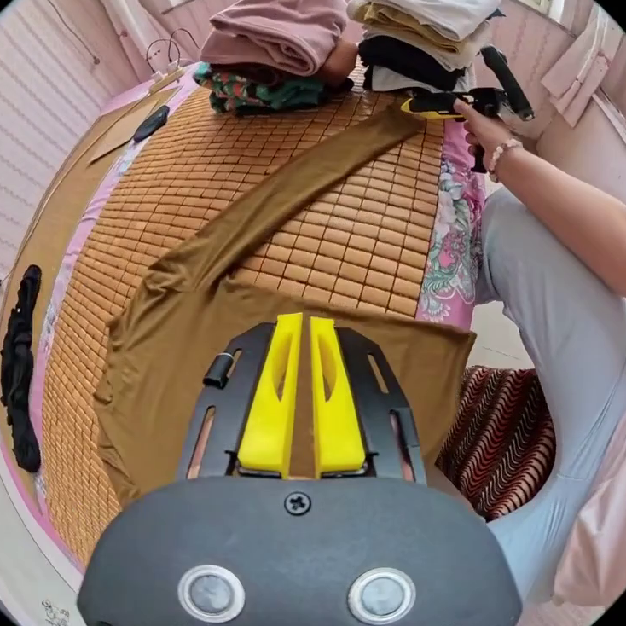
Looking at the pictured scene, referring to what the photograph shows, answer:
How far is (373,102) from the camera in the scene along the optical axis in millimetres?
418

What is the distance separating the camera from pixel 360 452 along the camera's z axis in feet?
0.203

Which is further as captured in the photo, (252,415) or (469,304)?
(469,304)

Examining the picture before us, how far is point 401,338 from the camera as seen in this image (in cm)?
31.3

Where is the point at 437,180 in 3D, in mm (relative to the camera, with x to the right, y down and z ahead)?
(224, -236, 357)

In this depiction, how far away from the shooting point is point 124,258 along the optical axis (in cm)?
43.4

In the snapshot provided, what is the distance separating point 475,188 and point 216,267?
0.497 metres

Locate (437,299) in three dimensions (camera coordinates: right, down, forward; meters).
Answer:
(0.180, -0.019, 0.320)

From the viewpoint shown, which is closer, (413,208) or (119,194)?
(413,208)

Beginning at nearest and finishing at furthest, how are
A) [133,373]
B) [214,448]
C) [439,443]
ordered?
[214,448] < [439,443] < [133,373]

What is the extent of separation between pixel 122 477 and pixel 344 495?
54.7 cm

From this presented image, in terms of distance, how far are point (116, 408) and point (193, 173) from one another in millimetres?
530

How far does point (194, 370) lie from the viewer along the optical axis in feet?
1.149

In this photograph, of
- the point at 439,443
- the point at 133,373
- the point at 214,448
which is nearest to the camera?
the point at 214,448

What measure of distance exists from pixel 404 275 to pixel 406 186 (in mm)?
168

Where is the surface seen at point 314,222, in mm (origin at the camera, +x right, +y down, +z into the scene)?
(2, -146, 372)

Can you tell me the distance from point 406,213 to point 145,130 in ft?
2.862

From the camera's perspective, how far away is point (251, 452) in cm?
6.1

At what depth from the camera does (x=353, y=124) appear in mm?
410

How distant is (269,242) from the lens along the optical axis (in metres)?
0.377

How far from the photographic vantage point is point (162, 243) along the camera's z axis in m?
0.420

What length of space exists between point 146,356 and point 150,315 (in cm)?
7.6

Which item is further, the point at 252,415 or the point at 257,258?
the point at 257,258
